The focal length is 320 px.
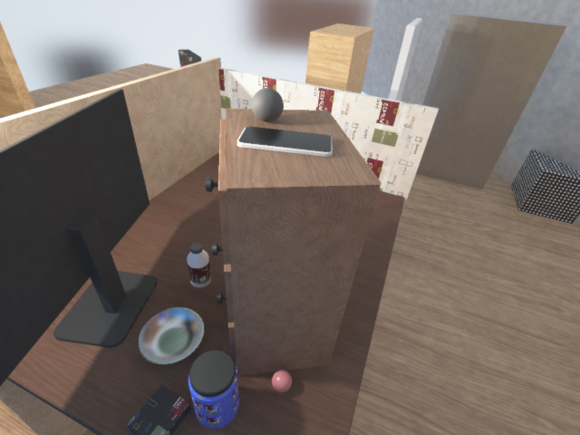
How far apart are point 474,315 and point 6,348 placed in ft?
6.672

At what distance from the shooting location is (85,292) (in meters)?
0.847

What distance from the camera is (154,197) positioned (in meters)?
1.229

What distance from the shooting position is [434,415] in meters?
1.389

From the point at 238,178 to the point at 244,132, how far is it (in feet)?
0.455

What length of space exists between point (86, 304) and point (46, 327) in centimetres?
20.8

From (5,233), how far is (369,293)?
2.699 feet

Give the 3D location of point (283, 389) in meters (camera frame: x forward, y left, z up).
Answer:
(0.668, 0.014, -0.358)

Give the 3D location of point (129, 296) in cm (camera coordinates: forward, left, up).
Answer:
(84.5, 42.5, -21.0)

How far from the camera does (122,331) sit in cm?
76.6

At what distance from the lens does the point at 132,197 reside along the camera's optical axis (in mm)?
863

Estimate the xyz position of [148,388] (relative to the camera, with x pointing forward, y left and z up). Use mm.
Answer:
(677, 300, -361)

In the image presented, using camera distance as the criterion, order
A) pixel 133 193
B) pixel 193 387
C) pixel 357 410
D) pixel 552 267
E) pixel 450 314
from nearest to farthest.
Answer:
pixel 193 387 → pixel 133 193 → pixel 357 410 → pixel 450 314 → pixel 552 267

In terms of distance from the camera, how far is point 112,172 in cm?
76.2

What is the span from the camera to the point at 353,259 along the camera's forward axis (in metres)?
0.537

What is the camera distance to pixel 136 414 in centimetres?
61.2

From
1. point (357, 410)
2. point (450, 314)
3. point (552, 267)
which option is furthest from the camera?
point (552, 267)

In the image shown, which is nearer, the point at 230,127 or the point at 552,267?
the point at 230,127

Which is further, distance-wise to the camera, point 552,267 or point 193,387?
point 552,267

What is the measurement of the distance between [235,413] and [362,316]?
398 mm

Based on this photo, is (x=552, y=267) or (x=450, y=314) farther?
(x=552, y=267)

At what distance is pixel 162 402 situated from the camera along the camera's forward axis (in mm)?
632

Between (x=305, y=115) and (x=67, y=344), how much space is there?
747 mm
